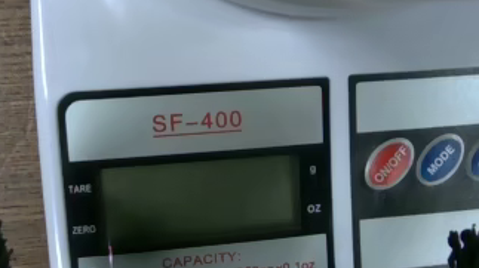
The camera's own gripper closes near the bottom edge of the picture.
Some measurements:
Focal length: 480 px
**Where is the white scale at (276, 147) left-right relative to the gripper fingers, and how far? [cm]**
1.0 cm to the right

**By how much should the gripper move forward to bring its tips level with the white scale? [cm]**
3.4 cm

